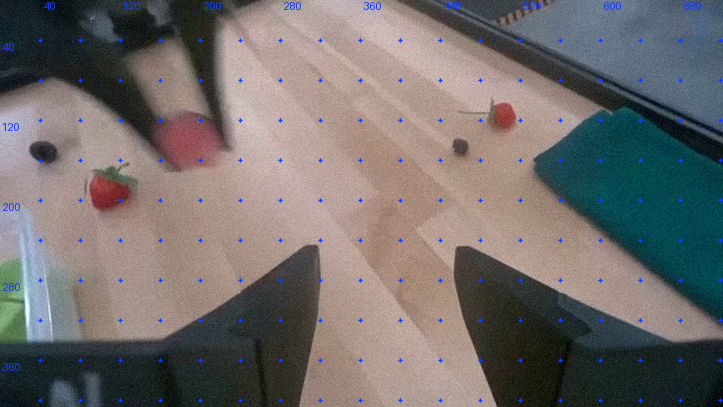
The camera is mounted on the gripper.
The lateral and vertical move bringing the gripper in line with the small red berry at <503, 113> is 12.9 centimeters to the right and 1.2 centimeters up.
